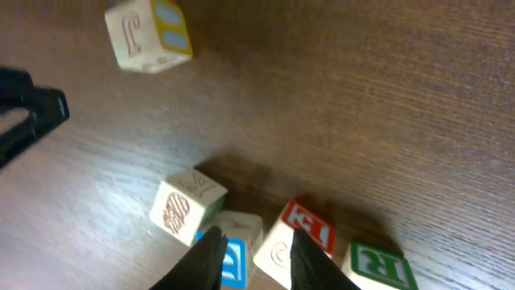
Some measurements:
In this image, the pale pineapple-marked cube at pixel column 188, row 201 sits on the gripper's left.
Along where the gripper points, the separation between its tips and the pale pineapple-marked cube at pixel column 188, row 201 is 4.6 centimeters.
